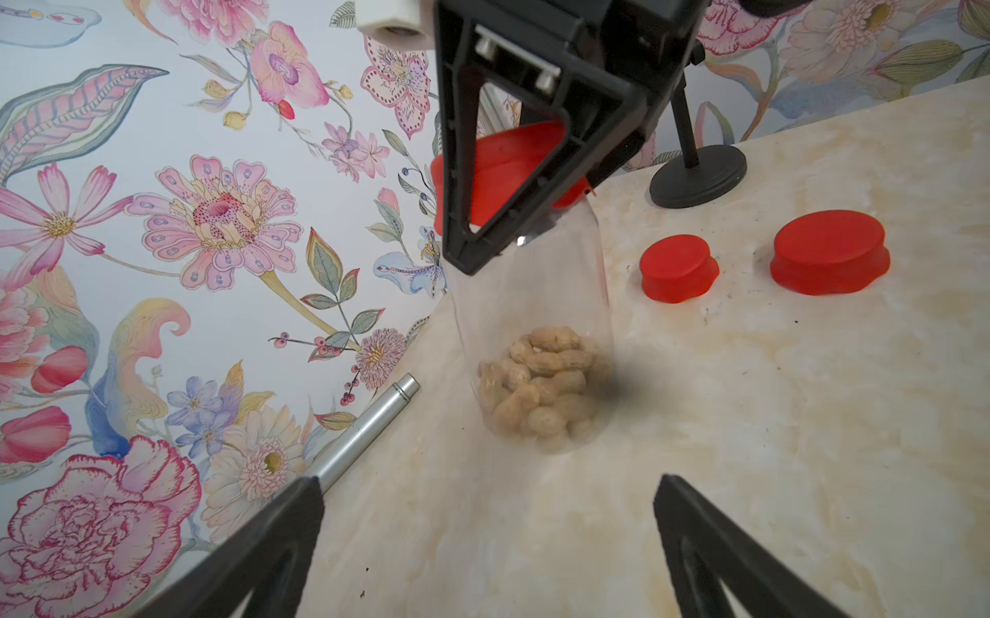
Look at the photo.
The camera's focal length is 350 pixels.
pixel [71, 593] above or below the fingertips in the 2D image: below
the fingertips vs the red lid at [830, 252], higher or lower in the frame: lower
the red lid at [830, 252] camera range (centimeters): 27.3
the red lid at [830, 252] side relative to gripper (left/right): right
